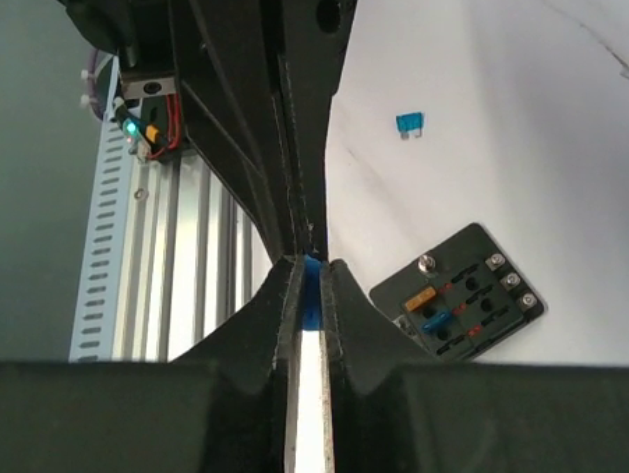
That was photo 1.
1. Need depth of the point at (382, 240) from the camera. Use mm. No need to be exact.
~376 mm
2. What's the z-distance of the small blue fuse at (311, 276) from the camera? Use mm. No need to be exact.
~130 mm
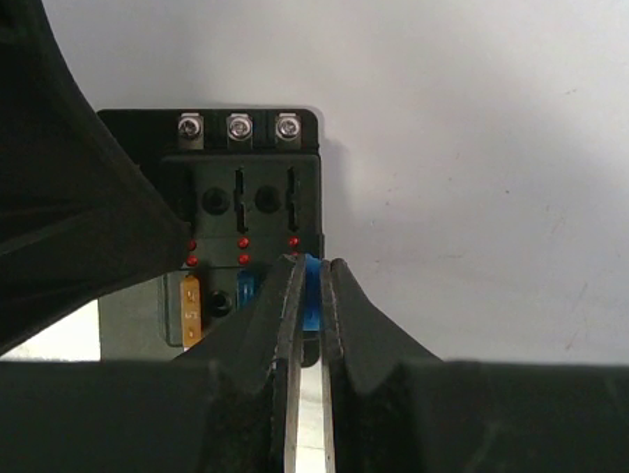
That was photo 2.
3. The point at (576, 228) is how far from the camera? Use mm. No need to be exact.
~189 mm
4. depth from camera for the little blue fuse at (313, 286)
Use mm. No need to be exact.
~118 mm
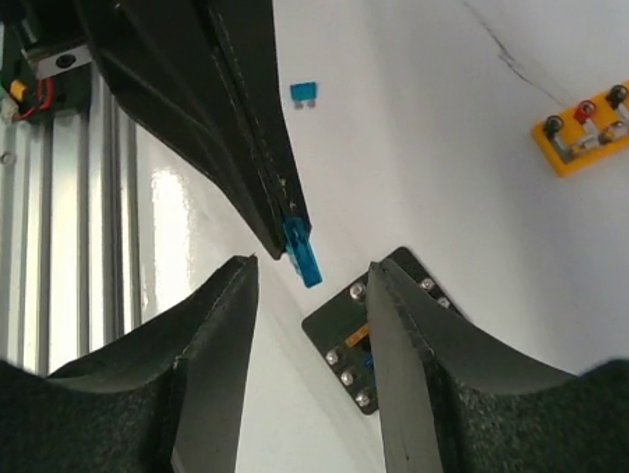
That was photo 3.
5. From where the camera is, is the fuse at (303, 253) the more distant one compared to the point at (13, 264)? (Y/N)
N
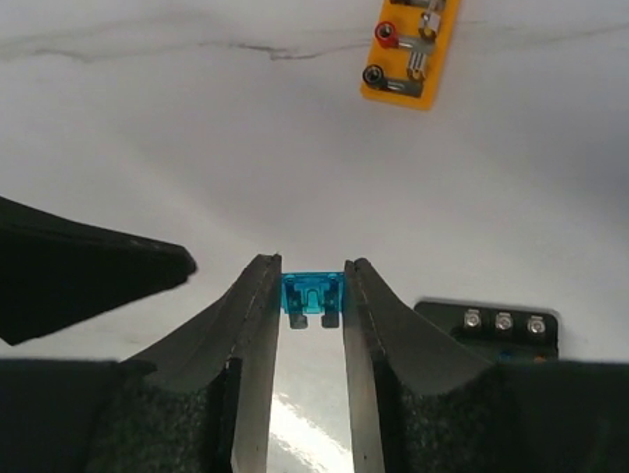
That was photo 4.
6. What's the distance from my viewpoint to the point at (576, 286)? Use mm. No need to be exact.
~268 mm
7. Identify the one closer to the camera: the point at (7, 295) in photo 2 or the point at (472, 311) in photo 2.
the point at (7, 295) in photo 2
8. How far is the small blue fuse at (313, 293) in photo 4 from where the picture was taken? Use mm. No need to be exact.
~146 mm
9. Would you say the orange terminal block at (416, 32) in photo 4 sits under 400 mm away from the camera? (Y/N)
Y
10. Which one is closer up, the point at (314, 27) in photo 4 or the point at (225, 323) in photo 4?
the point at (225, 323) in photo 4
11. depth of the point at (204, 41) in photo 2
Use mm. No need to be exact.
~169 mm
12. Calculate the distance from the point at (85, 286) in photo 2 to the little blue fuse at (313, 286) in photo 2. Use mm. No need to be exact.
~55 mm
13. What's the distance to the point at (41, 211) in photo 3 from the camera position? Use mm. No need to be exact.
~402 mm
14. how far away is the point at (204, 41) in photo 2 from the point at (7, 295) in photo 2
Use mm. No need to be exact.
~96 mm
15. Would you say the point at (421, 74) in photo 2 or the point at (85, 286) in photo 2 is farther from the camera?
the point at (421, 74) in photo 2
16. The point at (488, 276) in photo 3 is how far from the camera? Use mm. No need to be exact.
~348 mm
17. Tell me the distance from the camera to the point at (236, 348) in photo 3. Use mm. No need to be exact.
~118 mm
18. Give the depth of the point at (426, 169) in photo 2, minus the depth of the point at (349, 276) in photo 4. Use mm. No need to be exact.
50 mm
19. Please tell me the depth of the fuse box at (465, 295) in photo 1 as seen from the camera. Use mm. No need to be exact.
~322 mm
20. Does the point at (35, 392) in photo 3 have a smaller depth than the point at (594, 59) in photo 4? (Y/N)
Y
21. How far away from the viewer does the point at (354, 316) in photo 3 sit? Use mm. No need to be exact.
~349 mm
